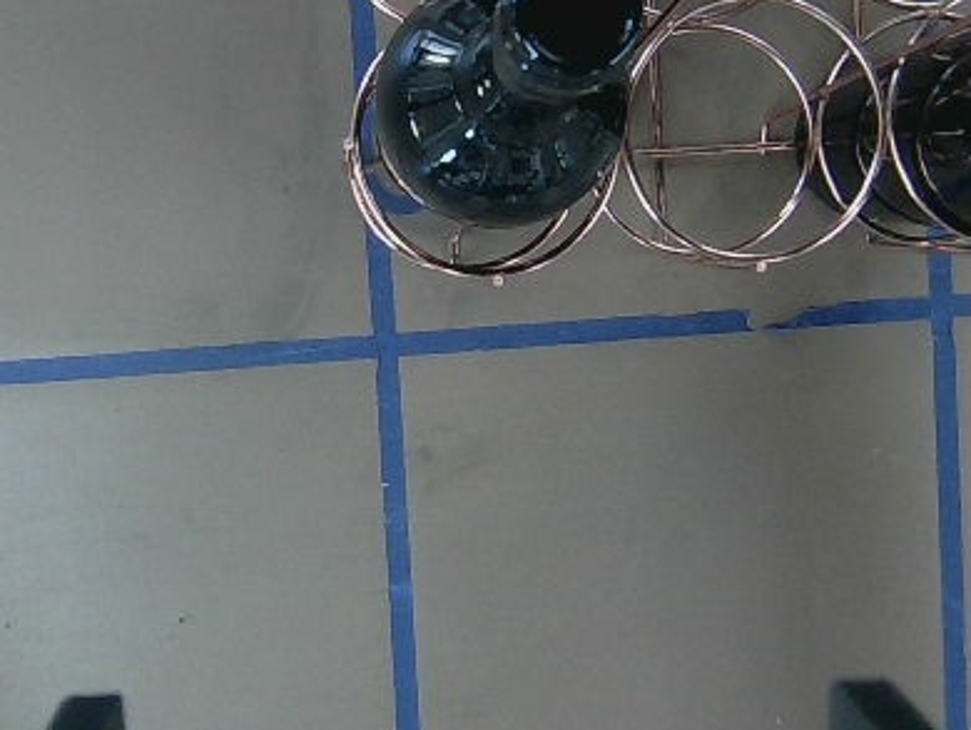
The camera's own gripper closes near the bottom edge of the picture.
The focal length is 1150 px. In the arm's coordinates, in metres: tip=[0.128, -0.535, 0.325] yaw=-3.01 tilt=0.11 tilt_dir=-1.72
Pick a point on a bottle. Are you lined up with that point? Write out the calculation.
Bottle: at (553, 41)
Going straight down, the gripper lands at: (393, 439)
Error right in the picture ≈ 0.024 m
Error up in the picture ≈ 0.108 m
Picture right, in the arm's axes = (cos(yaw), sin(yaw)) = (cos(-3.01), sin(-3.01)) = (-0.991, -0.131)
Picture up, in the arm's axes = (-sin(yaw), cos(yaw)) = (0.131, -0.991)
Move = error right × picture right + error up × picture up = 0.024 × (-0.991, -0.131) + 0.108 × (0.131, -0.991) = (-0.010, -0.110) m
New position = tip + move = (0.128, -0.535) + (-0.010, -0.110) = (0.118, -0.645) m
Distance to move = √((-0.010)² + (-0.110)²) = 0.110 m
Lined up (within 0.02 m)? 0.110 ≥ 0.02, so no
